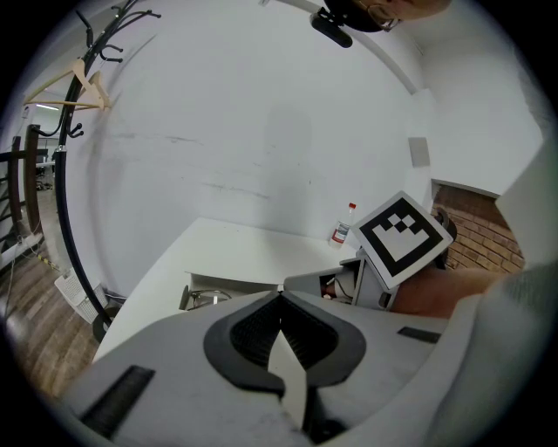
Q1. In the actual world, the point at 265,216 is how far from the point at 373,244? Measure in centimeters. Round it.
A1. They're about 51 centimeters apart.

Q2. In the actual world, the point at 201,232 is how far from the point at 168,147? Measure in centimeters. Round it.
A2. They're about 38 centimeters apart.

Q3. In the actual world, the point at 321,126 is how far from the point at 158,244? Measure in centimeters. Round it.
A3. They're about 94 centimeters apart.

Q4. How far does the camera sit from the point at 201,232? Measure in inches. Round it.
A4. I'd estimate 15 inches.

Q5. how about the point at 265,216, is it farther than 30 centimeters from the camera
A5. Yes.

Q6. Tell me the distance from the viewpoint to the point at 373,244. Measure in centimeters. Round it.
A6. Looks like 9 centimeters.

